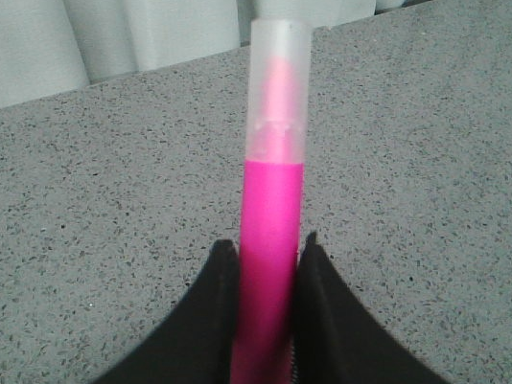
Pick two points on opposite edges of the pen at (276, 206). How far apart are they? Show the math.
Actual span ≈ 1.3 cm
Endpoints: (243, 204), (300, 208)
Span in the image = √((300 − 243)² + (208 − 204)²) = 57 px
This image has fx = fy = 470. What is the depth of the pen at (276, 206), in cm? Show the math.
Distance from the camera = focal length × actual span / span in the image = 470 × 1.3 / 57 = 10.7 cm
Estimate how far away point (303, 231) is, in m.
0.293
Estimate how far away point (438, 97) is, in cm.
39.7
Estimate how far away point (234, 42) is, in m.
0.421
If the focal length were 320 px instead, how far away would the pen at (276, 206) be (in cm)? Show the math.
Distance from the camera = focal length × actual span / span in the image = 320 × 1.3 / 57 = 7.3 cm
